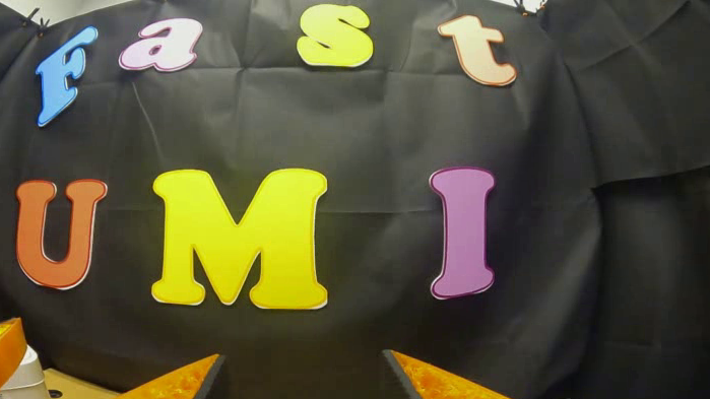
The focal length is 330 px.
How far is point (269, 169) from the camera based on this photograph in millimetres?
636

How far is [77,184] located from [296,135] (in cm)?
54.9

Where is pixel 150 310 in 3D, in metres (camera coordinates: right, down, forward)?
(-0.416, 0.262, 0.540)

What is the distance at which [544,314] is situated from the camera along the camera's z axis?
0.665 meters

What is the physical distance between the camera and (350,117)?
2.313 ft

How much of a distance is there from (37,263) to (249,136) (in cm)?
67.0

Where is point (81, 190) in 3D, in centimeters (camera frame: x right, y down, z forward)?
(-63.2, -3.4, 56.2)

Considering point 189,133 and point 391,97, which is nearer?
point 189,133

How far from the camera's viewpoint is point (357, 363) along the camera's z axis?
23.73 inches

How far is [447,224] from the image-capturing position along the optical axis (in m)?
0.648

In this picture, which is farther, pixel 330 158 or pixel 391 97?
pixel 391 97

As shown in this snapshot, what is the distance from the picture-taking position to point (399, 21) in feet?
2.711

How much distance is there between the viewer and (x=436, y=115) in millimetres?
735

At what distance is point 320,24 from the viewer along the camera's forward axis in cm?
77.4

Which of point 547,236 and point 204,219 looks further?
point 547,236

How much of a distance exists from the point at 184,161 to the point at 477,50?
0.866m

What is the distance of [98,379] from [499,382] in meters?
1.034
